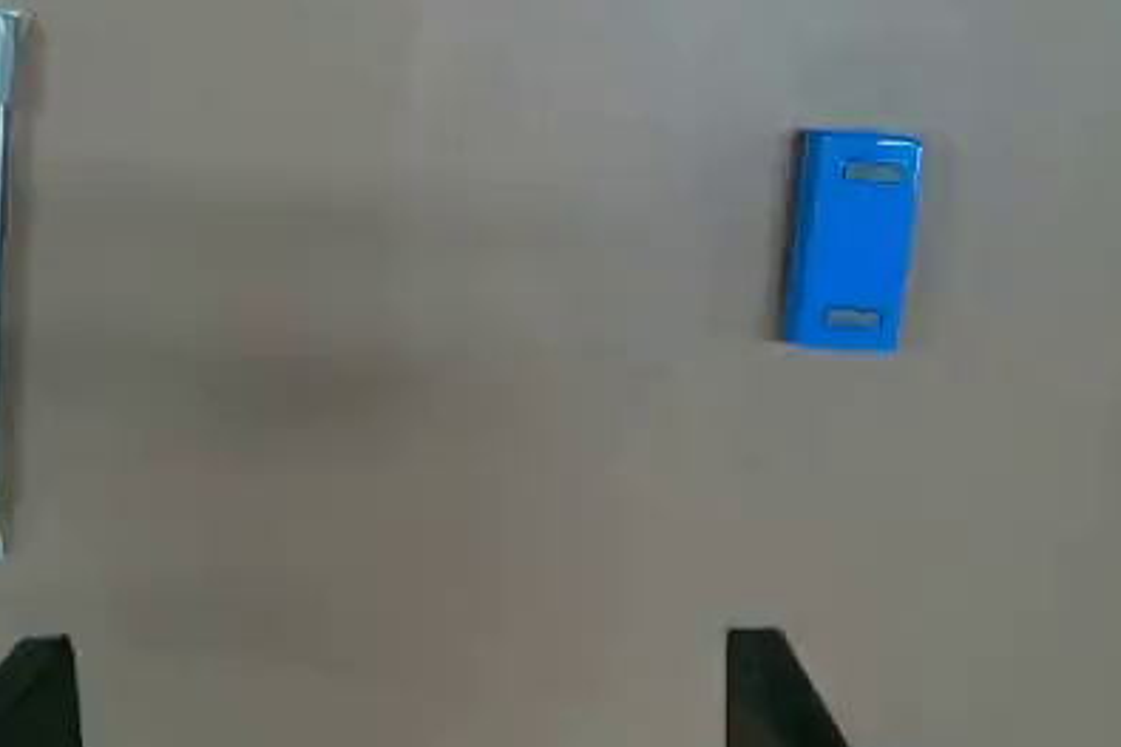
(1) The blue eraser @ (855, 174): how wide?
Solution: 5.6 cm
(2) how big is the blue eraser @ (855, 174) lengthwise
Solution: 10.6 cm
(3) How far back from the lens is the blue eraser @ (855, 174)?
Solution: 53.3 cm
